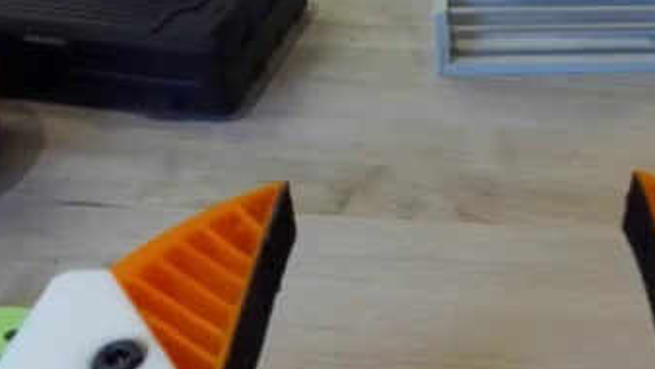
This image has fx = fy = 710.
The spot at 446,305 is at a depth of 355 millimeters.
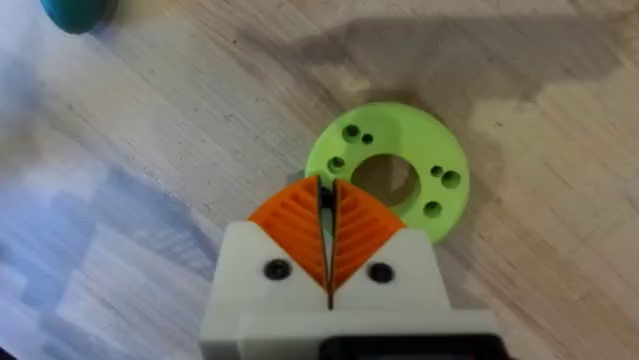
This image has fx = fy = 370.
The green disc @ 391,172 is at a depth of 213 millimeters.
